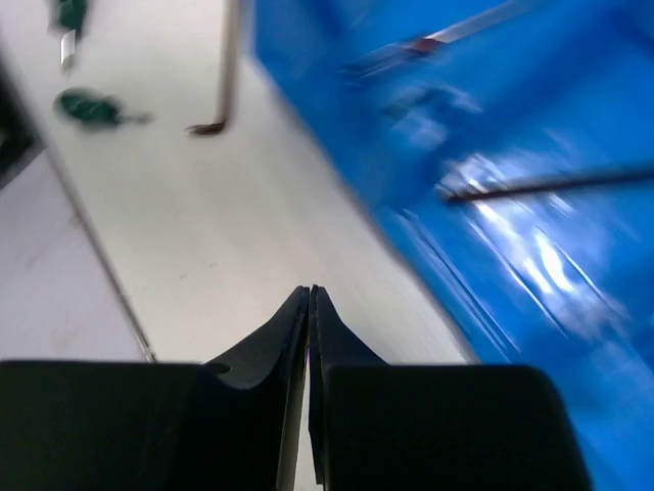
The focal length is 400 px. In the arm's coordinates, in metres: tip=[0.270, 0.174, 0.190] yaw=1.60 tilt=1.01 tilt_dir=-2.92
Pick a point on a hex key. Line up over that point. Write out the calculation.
Hex key: pixel (230, 40)
Going straight down, the gripper lands at: (385, 292)
Error right in the image ≈ -0.144 m
Error up in the image ≈ 0.235 m
Image right, in the arm's axes = (cos(yaw), sin(yaw)) = (cos(1.60), sin(1.60)) = (-0.029, 1.000)
Image up, in the arm's axes = (-sin(yaw), cos(yaw)) = (-1.000, -0.029)
Move = error right × image right + error up × image up = -0.144 × (-0.029, 1.000) + 0.235 × (-1.000, -0.029) = (-0.231, -0.151) m
New position = tip + move = (0.270, 0.174) + (-0.231, -0.151) = (0.039, 0.023) m
Distance to move = √((-0.231)² + (-0.151)²) = 0.276 m
Already lined up (within 0.02 m)? 0.276 ≥ 0.02, so no
